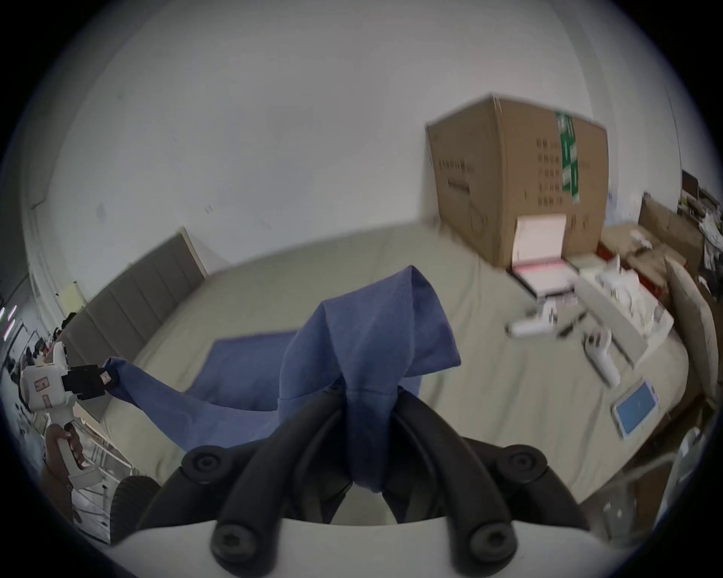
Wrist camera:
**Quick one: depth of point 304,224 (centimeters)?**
It's roughly 108.3 cm from the lens.

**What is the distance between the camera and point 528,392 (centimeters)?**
25.3 cm from the camera.

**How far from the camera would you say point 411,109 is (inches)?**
Maybe 29.9 in.

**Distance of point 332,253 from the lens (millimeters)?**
Looks like 909 mm.

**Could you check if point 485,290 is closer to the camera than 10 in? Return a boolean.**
false

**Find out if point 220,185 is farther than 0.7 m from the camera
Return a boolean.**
true

